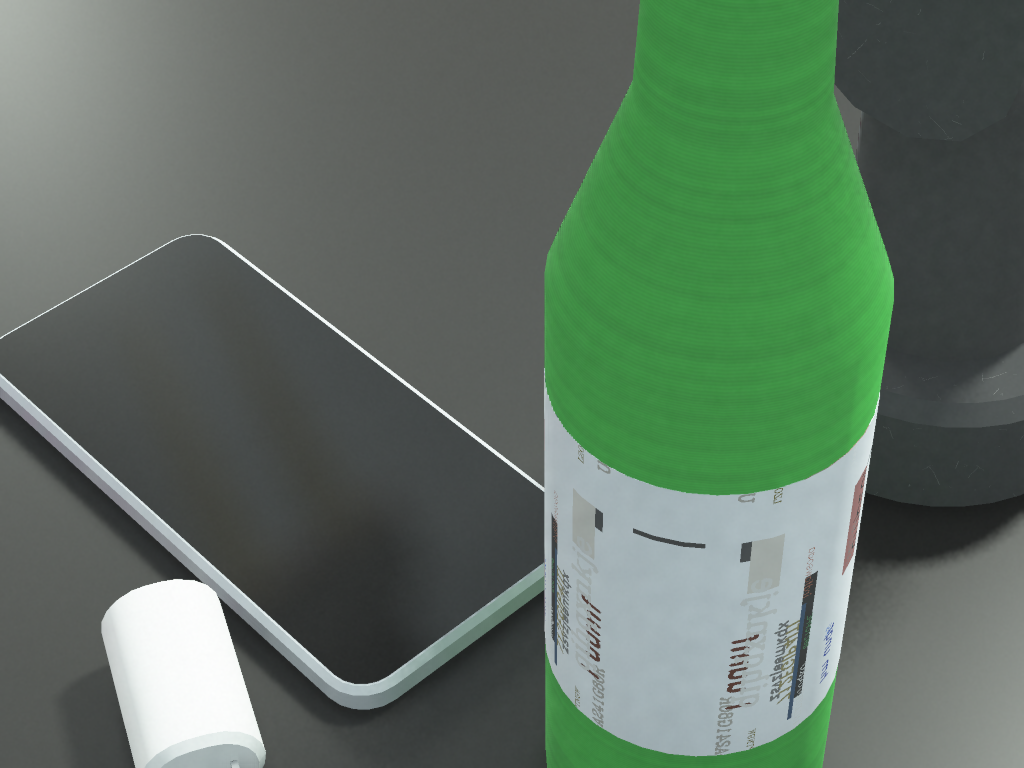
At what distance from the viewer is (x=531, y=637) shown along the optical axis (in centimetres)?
48.6

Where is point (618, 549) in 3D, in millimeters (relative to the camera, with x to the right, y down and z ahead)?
(19, 29, 379)

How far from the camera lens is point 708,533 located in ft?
1.206

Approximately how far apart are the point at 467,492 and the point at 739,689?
124 mm

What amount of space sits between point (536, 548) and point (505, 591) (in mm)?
15

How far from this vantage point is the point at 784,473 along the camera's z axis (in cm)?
36.0

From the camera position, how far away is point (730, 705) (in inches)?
15.85

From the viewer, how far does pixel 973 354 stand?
497mm

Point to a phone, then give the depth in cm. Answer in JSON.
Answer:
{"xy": [282, 466], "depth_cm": 51.3}

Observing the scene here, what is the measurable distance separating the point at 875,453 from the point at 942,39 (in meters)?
0.114

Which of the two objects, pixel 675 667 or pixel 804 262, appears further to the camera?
pixel 675 667

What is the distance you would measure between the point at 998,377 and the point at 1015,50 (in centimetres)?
10.5

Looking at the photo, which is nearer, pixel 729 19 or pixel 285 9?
pixel 729 19

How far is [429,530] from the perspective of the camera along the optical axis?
0.498 meters

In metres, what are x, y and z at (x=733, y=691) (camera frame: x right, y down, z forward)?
(0.042, 0.058, 0.400)

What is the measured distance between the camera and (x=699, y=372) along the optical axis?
0.343m

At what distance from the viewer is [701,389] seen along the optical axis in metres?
0.344

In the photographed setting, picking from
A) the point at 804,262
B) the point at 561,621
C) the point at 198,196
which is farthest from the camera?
the point at 198,196
